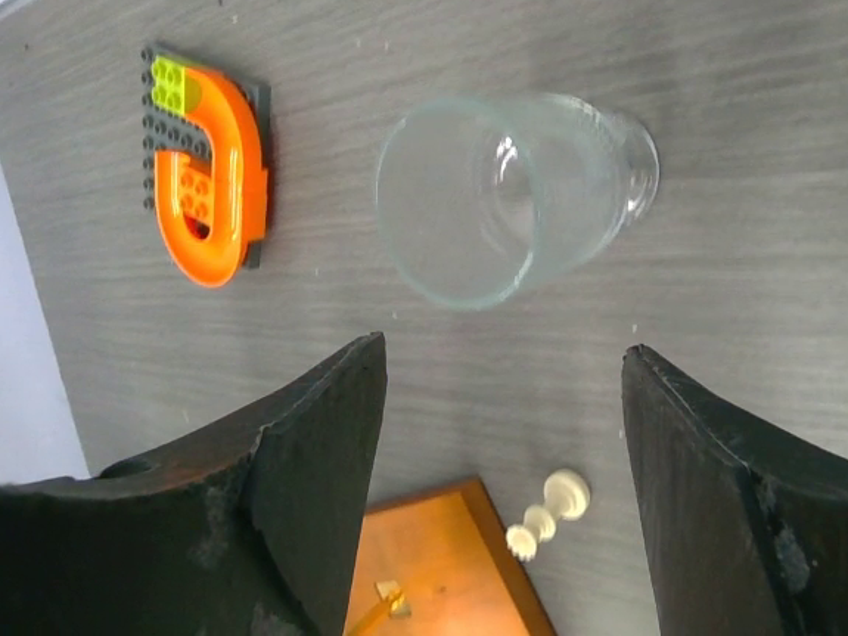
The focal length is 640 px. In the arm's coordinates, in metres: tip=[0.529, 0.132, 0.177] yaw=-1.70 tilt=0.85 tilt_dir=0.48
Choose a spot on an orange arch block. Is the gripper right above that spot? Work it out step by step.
Orange arch block: pixel (210, 192)
Going straight down, the gripper lands at: (702, 256)
Gap right in the image ≈ -0.314 m
Gap up in the image ≈ 0.017 m
Image right, in the arm's axes = (cos(yaw), sin(yaw)) = (cos(-1.70), sin(-1.70)) = (-0.129, -0.992)
Image up, in the arm's axes = (-sin(yaw), cos(yaw)) = (0.992, -0.129)
Move = gap right · image right + gap up · image up = -0.314 · (-0.129, -0.992) + 0.017 · (0.992, -0.129) = (0.057, 0.309) m
Goal = tip + move = (0.529, 0.132) + (0.057, 0.309) = (0.586, 0.441) m
Distance to move = √(0.057² + 0.309²) = 0.314 m
Lined up (within 0.02 m)? 0.314 ≥ 0.02, so no
